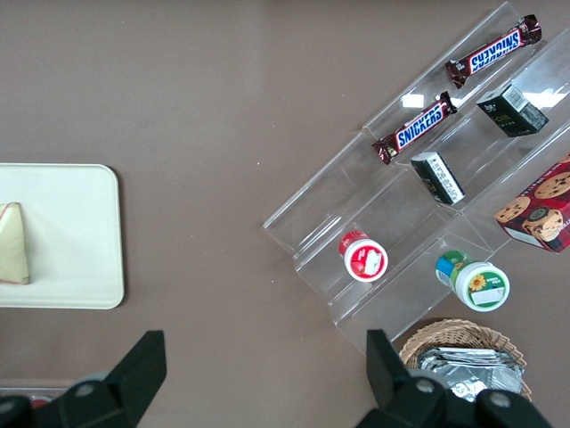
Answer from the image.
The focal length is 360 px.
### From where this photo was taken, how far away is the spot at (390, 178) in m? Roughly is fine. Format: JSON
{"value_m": 0.59}

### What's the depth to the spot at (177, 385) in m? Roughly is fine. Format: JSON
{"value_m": 0.66}

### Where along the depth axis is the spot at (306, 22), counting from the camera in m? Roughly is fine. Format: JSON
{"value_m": 0.56}

